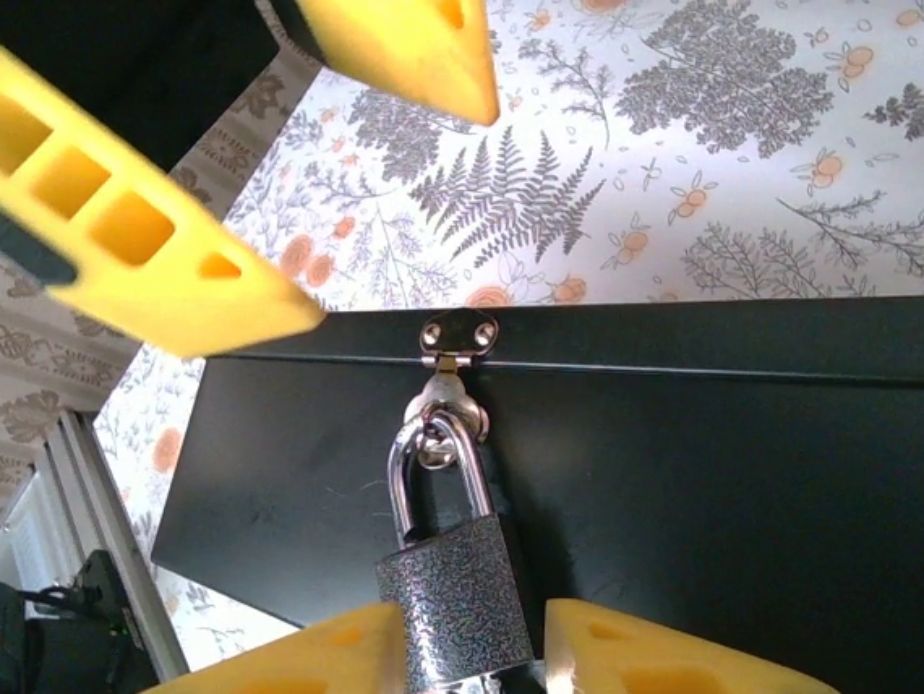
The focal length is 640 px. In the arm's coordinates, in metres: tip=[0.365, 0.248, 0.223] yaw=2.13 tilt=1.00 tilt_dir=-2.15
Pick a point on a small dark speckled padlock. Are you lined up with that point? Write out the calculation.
Small dark speckled padlock: at (453, 600)
Going straight down, the gripper lands at: (548, 636)
Gap right in the image ≈ -0.019 m
Gap up in the image ≈ 0.007 m
Image right, in the arm's axes = (cos(yaw), sin(yaw)) = (cos(2.13), sin(2.13)) = (-0.531, 0.848)
Image up, in the arm's axes = (-sin(yaw), cos(yaw)) = (-0.848, -0.531)
Move = gap right · image right + gap up · image up = -0.019 · (-0.531, 0.848) + 0.007 · (-0.848, -0.531) = (0.004, -0.020) m
New position = tip + move = (0.365, 0.248) + (0.004, -0.020) = (0.369, 0.228) m
Distance to move = √(0.004² + (-0.020)²) = 0.02040 m
Lined up (within 0.02 m)? 0.02040 ≥ 0.02, so no
